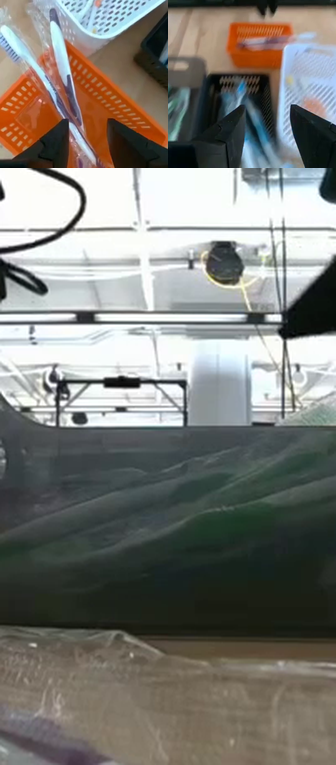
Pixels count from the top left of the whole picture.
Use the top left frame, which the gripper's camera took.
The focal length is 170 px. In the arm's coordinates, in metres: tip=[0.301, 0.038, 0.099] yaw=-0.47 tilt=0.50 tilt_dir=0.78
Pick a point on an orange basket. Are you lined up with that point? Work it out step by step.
Orange basket: at (122, 106)
Where the gripper would land: (70, 121)
Offset right in the image ≈ 0.056 m
Offset up in the image ≈ 0.016 m
Image right, in the arm's axes = (cos(yaw), sin(yaw)) = (cos(-0.47), sin(-0.47)) = (0.892, -0.453)
Image up, in the arm's axes = (-sin(yaw), cos(yaw)) = (0.453, 0.892)
Move = offset right × image right + offset up × image up = 0.056 × (0.892, -0.453) + 0.016 × (0.453, 0.892) = (0.057, -0.011) m
New position = tip + move = (0.301, 0.038) + (0.057, -0.011) = (0.358, 0.027) m
Distance to move = √(0.057² + (-0.011)²) = 0.058 m
Lined up (within 0.02 m)? 0.058 ≥ 0.02, so no
